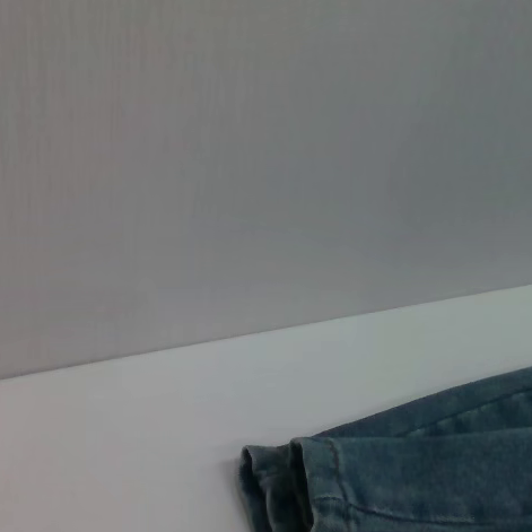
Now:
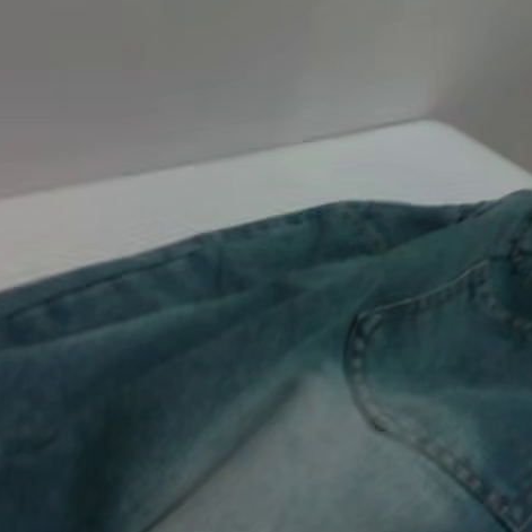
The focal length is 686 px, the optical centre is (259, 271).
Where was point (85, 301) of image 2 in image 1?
out of view
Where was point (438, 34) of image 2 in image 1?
out of view
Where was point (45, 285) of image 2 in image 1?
[521, 375]
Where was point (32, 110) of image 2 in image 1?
[503, 229]
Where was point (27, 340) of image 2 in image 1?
[517, 420]
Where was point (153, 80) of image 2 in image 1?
out of view
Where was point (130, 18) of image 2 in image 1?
out of view
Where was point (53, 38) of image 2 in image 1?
out of view
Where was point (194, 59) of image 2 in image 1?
out of view
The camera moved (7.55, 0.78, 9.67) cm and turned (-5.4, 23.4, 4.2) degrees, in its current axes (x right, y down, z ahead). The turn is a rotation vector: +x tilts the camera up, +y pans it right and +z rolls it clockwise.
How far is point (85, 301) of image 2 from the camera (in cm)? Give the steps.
In image 1: out of view, so can't triangulate
Depth ~ 30.1 cm
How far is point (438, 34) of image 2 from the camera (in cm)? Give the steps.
In image 1: out of view, so can't triangulate
Depth ~ 53.5 cm
